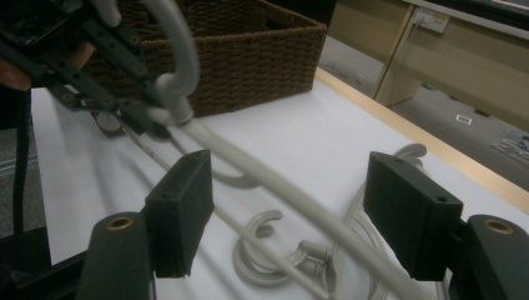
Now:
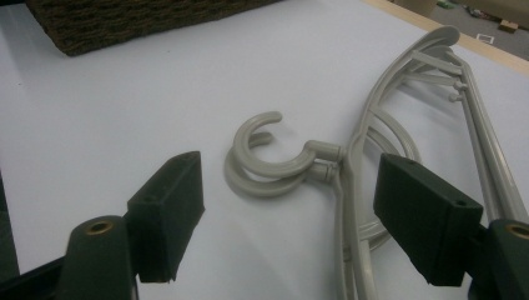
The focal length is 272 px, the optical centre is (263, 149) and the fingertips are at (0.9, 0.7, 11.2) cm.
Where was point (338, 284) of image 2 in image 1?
out of view
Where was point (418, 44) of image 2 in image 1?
[397, 154]
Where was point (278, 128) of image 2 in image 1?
[279, 224]
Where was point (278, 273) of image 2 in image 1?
out of view
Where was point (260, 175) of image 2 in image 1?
[263, 268]
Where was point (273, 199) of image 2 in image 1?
[272, 288]
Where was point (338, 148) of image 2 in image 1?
[325, 249]
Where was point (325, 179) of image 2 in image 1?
[313, 273]
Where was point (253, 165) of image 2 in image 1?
[258, 258]
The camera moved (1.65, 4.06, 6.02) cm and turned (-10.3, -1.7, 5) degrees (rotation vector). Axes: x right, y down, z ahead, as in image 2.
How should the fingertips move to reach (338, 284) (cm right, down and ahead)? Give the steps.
Same point in image 1: out of view, so can't triangulate
Depth: about 15.6 cm
Right of the camera = (x - centre x) * depth / focal length = (338 - 263) * 15.6 / 272 = 4.3 cm
Down from the camera = (y - centre y) * depth / focal length = (284 - 149) * 15.6 / 272 = 7.7 cm
Offset = (right, down, depth) - fingertips = (4.3, 7.7, 15.6) - (0.9, 0.7, 11.2) = (3.4, 7.0, 4.4) cm
If I closed now, would that point be between the fingertips? no
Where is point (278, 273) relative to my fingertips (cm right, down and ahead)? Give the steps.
Same point in image 1: out of view, so can't triangulate
Depth: about 16.6 cm
Right of the camera = (x - centre x) * depth / focal length = (278 - 263) * 16.6 / 272 = 0.9 cm
Down from the camera = (y - centre y) * depth / focal length = (273 - 149) * 16.6 / 272 = 7.6 cm
Offset = (right, down, depth) - fingertips = (0.9, 7.6, 16.6) - (0.9, 0.7, 11.2) = (0.0, 6.9, 5.4) cm
If I closed now, would that point be between the fingertips? no
